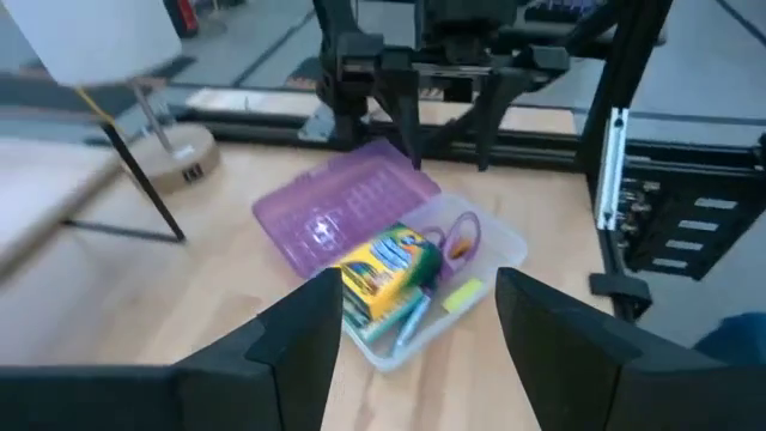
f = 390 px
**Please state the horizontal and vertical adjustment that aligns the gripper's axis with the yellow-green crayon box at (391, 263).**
You'd move 0.2 inches left and 5.0 inches down.

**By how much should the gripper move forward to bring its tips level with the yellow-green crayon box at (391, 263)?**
Estimated 10.5 inches.

